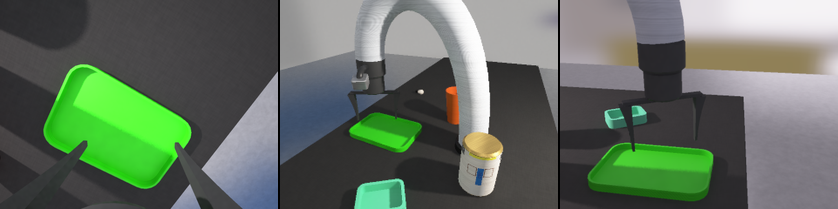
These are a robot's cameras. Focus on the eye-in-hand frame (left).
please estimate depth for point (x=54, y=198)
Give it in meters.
0.223 m
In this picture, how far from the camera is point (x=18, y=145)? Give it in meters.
0.200 m
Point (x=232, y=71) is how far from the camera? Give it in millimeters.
177 mm
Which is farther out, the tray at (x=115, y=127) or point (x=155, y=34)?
The tray at (x=115, y=127)
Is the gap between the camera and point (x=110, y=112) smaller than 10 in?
Yes
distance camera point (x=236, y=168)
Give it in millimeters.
1250 mm
